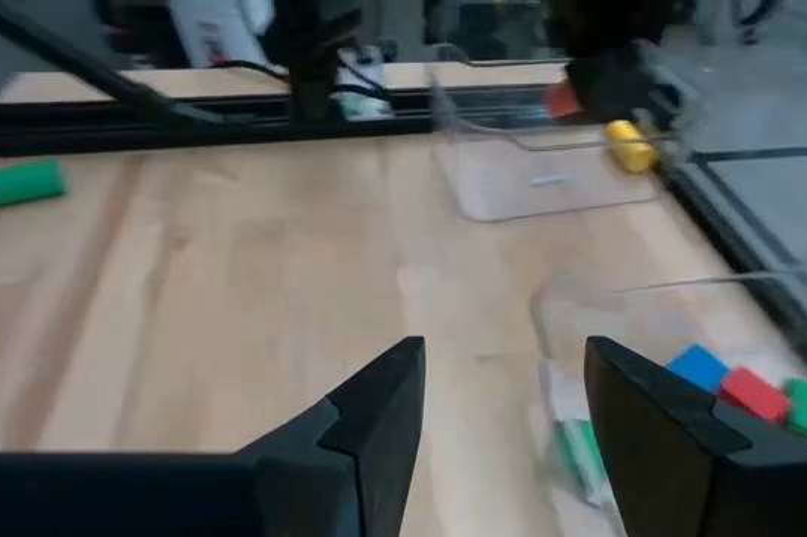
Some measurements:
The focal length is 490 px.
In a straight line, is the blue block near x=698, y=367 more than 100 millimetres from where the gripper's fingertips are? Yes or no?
Yes
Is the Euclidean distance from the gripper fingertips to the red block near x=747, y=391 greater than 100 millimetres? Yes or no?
Yes
